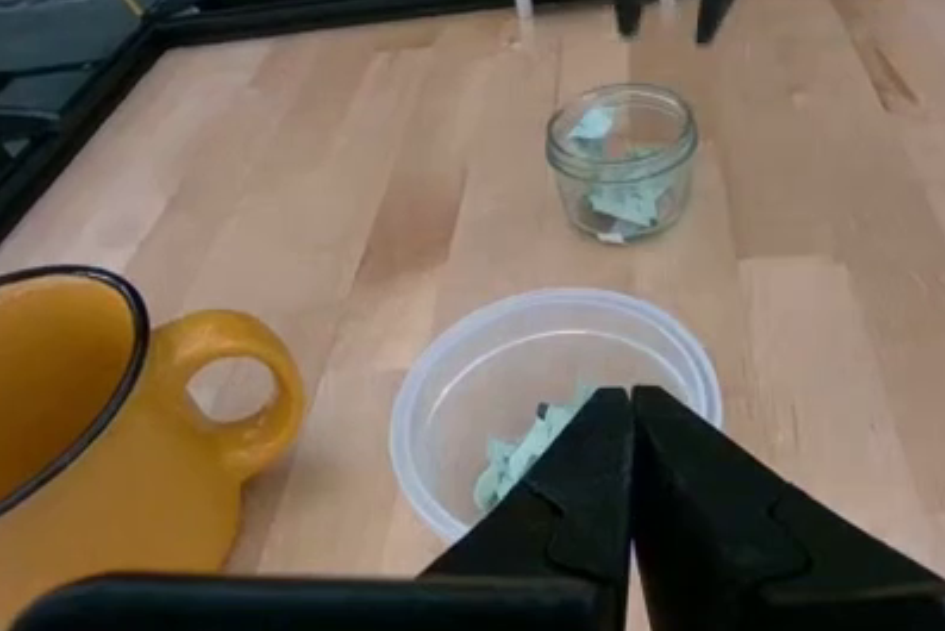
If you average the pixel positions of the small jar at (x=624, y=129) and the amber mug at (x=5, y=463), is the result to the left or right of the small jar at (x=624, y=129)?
left
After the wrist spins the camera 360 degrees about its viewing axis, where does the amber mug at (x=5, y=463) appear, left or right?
left
